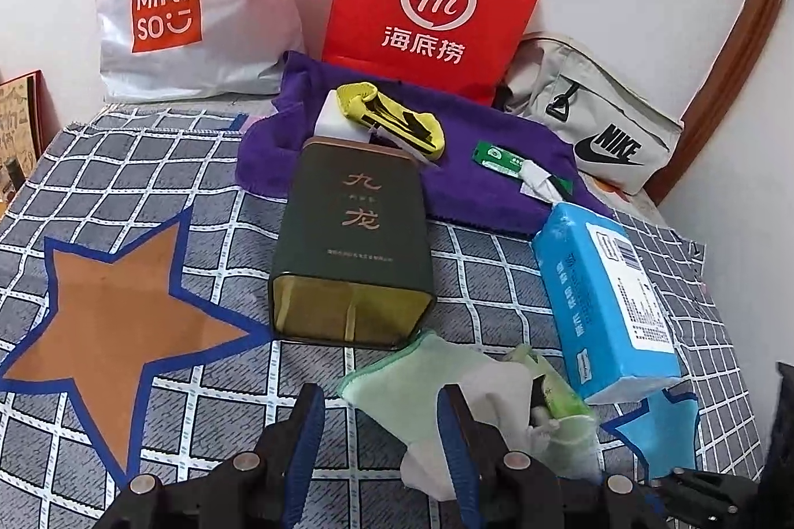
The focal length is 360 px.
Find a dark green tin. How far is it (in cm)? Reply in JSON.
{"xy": [352, 244], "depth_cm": 16.6}
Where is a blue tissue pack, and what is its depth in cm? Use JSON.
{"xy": [601, 296], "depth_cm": 21.1}
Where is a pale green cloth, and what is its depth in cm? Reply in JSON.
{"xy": [416, 371], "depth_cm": 18.8}
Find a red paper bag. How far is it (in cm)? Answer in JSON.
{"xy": [433, 1], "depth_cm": 28.3}
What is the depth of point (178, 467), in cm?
14.2
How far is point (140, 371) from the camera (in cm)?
16.1
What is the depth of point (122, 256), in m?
0.19
